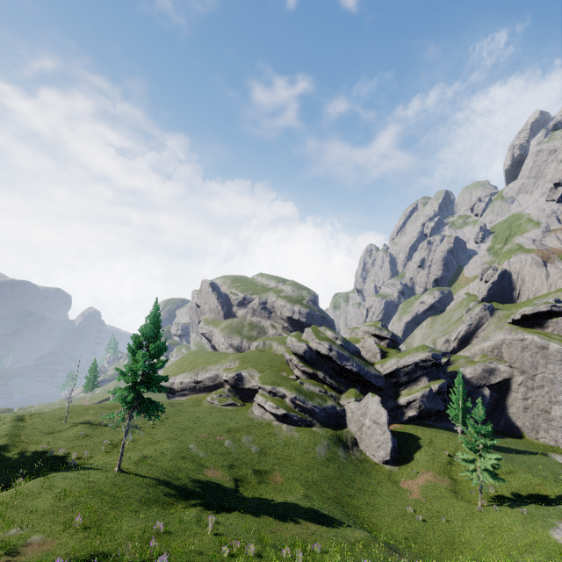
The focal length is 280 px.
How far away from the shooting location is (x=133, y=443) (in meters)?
32.5

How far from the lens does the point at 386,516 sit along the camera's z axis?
29750 millimetres

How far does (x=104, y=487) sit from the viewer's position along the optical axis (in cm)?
2173

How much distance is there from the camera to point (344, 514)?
2839cm

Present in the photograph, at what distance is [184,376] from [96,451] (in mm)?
27056

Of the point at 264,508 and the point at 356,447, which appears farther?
the point at 356,447

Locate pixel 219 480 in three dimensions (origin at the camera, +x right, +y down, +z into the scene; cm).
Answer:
(-593, 1940, 2728)

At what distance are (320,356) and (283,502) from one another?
1058 inches

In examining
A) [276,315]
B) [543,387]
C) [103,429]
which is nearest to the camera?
[103,429]

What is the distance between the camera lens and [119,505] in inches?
798

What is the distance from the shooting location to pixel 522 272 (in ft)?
240

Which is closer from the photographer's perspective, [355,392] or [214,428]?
[214,428]

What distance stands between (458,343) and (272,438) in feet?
163

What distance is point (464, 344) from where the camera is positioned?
64.9m

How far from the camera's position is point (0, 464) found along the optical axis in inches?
1021

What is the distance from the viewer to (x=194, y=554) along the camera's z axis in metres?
16.5

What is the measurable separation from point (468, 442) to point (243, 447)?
1043 inches

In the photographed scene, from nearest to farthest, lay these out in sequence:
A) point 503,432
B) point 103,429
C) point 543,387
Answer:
point 103,429
point 543,387
point 503,432

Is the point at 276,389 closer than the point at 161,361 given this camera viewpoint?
No

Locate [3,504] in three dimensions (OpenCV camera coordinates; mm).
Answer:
(-18117, 14614, 18375)

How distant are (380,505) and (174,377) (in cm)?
4217

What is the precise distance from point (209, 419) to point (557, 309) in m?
63.2

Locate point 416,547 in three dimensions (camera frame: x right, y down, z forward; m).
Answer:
(12.17, 23.90, 25.20)
